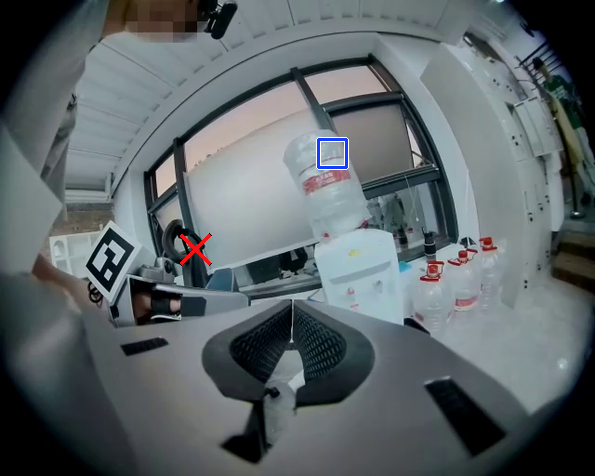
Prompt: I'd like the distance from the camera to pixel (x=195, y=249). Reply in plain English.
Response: About 0.373 m from the camera.

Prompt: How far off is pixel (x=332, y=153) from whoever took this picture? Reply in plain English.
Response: It's about 0.490 m away.

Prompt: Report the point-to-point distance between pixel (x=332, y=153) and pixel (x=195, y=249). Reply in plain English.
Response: It's about 0.584 m.

